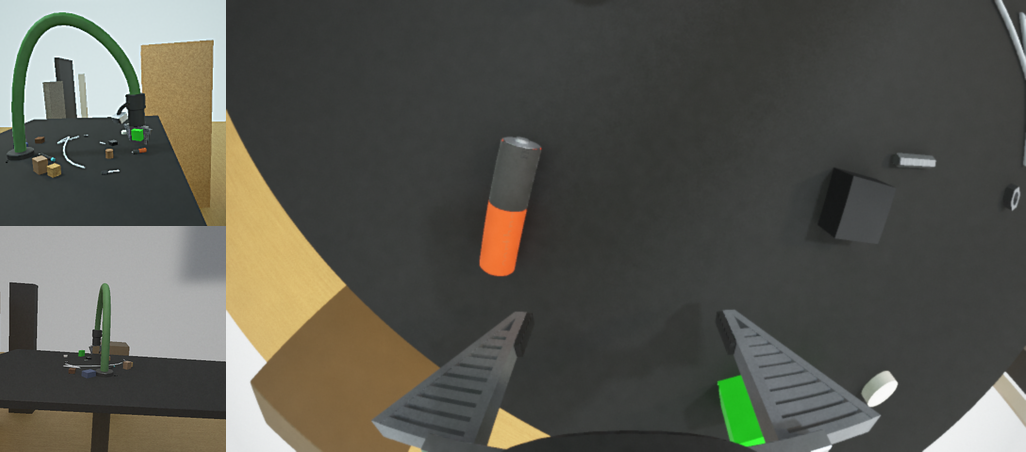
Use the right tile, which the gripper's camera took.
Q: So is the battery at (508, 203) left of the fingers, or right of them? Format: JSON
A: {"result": "left"}
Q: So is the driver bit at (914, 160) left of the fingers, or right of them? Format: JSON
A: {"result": "right"}
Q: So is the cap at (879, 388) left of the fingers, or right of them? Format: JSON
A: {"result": "right"}
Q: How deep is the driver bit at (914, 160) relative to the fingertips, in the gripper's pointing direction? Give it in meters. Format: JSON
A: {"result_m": 0.012}
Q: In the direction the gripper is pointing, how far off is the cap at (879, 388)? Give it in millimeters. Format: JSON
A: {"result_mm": 10}
